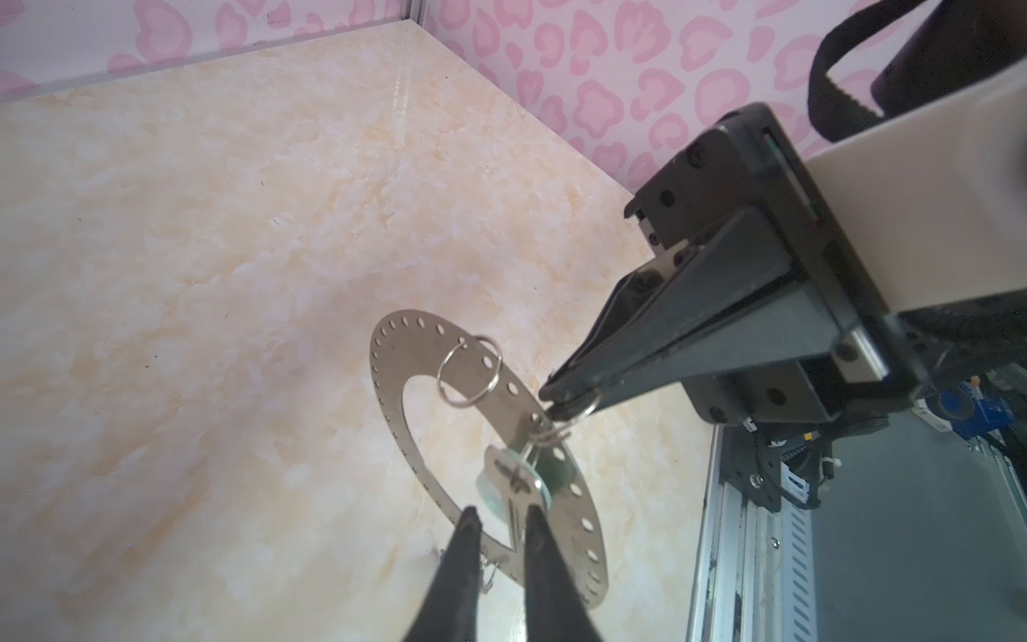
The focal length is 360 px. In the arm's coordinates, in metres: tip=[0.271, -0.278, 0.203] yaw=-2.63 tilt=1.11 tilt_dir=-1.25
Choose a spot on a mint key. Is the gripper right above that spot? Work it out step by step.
Mint key: pixel (489, 499)
Where the gripper would land: (399, 563)
Offset right in the picture ≈ 0.009 m
Offset up in the picture ≈ 0.011 m
Picture right, in the arm's axes = (cos(yaw), sin(yaw)) = (cos(-2.63), sin(-2.63)) = (-0.872, -0.490)
Picture up, in the arm's axes = (-sin(yaw), cos(yaw)) = (0.490, -0.872)
Move = offset right × picture right + offset up × picture up = 0.009 × (-0.872, -0.490) + 0.011 × (0.490, -0.872) = (-0.002, -0.014) m
Goal = tip + move = (0.271, -0.278) + (-0.002, -0.014) = (0.269, -0.292) m
Distance to move = √((-0.002)² + (-0.014)²) = 0.014 m
Lined up (within 0.02 m)? 0.014 < 0.02, so yes
